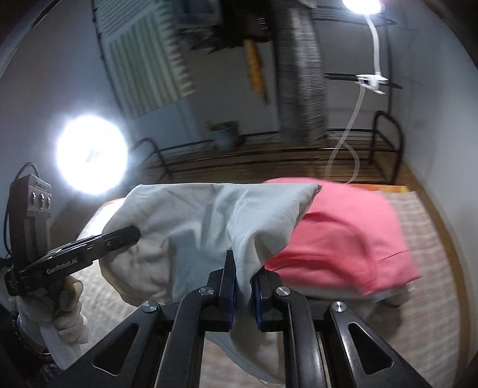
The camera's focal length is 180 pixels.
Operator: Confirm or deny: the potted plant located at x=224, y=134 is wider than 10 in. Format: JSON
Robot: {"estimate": false}
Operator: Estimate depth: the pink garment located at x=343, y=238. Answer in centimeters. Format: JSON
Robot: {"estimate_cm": 22.1}
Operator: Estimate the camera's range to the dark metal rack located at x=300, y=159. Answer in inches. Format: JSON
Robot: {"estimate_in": 42.7}
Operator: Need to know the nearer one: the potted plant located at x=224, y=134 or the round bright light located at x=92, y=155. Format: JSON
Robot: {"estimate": "round bright light"}
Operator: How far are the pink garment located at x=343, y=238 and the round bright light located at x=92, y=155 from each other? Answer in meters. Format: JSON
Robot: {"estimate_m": 0.772}
